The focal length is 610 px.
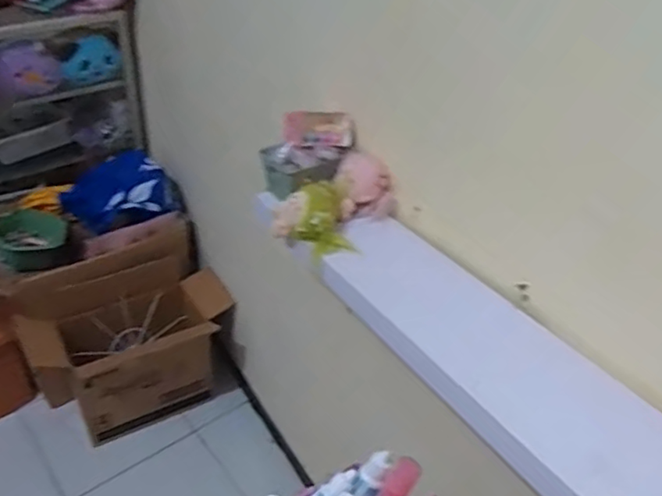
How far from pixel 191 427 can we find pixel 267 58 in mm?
1161

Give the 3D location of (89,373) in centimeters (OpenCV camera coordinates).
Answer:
(-61.9, 32.3, 153.3)

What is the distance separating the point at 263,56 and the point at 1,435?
1353mm

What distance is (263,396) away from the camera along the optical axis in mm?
1895

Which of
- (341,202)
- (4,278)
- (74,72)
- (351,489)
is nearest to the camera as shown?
(351,489)

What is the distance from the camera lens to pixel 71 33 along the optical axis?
1659 mm

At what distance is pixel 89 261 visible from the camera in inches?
64.17

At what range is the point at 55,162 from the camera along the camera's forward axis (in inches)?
71.98

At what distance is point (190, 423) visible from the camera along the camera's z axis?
1777 mm

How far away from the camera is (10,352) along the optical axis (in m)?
1.646

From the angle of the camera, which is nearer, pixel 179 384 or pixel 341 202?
pixel 341 202

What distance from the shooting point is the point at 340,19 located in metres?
1.847

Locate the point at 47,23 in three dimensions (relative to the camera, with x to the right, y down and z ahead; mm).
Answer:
(-761, -604, 1601)

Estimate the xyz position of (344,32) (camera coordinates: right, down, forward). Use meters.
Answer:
(0.041, -0.650, 1.831)

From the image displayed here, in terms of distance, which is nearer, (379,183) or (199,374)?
(379,183)

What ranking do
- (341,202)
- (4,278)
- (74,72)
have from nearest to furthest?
(341,202) → (4,278) → (74,72)

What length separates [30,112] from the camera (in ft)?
5.608

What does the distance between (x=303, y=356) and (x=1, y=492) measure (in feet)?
2.928

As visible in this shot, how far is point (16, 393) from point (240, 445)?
2.178 ft

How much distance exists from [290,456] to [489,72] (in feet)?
4.576

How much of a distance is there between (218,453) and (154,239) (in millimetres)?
661

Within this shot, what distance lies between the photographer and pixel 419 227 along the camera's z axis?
37.29 inches

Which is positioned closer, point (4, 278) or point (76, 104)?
point (4, 278)
